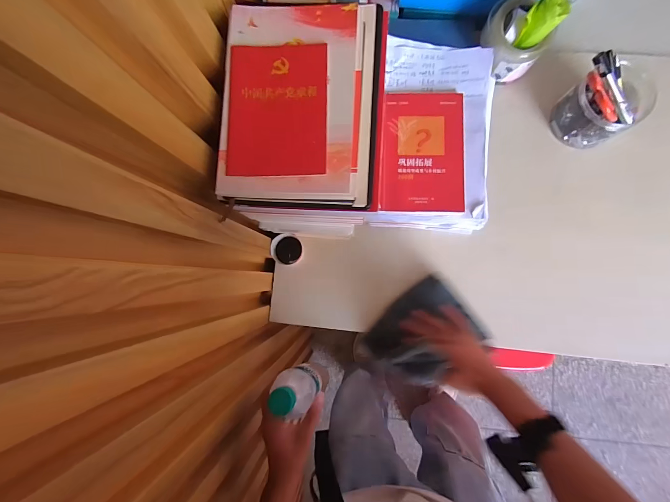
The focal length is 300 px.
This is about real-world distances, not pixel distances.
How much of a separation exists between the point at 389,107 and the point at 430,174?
0.452ft

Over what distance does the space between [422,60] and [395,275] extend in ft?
1.278

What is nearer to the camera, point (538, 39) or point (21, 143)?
point (21, 143)

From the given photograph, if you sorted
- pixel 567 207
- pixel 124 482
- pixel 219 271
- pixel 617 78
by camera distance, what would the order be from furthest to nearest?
1. pixel 567 207
2. pixel 617 78
3. pixel 219 271
4. pixel 124 482

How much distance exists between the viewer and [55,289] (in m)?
0.175

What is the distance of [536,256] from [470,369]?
46.2 cm

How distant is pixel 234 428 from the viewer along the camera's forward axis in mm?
458

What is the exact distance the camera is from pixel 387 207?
502 millimetres

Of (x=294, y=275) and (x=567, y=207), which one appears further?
(x=567, y=207)

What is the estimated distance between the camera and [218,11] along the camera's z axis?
332 mm

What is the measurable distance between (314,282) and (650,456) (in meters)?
1.675

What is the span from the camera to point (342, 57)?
0.315 meters

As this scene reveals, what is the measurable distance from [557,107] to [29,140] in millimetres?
764

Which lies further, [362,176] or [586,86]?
[586,86]

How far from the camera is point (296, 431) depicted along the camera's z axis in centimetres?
44.9

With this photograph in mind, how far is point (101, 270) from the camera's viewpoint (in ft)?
0.675

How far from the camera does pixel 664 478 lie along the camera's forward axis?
3.969 feet

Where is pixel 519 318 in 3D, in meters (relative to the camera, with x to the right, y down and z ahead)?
(0.545, 0.198, 0.885)

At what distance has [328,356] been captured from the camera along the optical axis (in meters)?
1.314

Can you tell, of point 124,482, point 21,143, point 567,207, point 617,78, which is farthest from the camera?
point 567,207

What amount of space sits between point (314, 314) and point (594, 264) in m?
0.676

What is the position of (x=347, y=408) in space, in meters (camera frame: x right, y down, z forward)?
(0.033, 0.409, 0.775)

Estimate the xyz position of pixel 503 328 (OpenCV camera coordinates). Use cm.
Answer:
(52.6, 24.4, 93.5)
